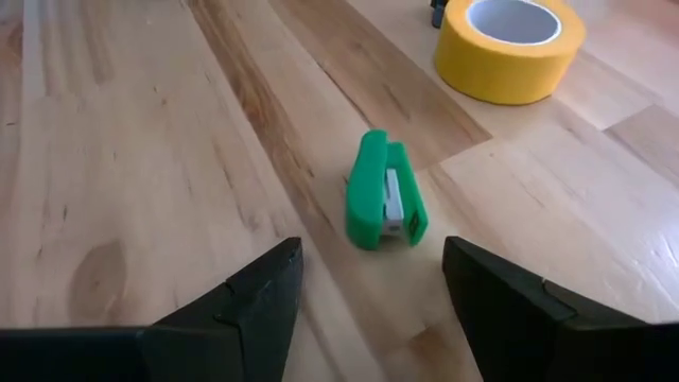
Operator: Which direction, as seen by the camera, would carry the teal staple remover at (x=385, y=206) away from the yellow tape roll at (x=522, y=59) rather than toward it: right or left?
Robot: Left
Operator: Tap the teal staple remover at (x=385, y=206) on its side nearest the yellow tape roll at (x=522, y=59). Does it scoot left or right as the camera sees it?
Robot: Left
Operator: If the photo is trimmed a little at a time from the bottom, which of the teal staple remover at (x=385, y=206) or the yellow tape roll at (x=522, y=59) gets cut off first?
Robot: The teal staple remover
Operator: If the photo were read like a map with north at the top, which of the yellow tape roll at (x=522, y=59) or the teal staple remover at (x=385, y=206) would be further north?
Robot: The yellow tape roll
